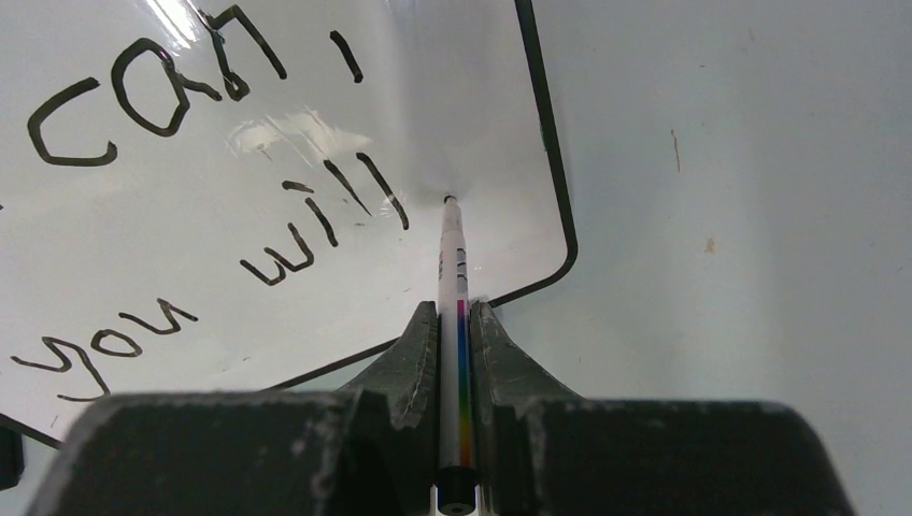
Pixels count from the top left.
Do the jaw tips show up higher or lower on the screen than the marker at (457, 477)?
higher
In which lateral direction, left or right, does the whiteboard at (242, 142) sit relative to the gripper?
left
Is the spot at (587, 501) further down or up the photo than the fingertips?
down
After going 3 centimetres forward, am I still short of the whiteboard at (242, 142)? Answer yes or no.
yes
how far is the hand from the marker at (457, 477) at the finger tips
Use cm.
6.7 centimetres
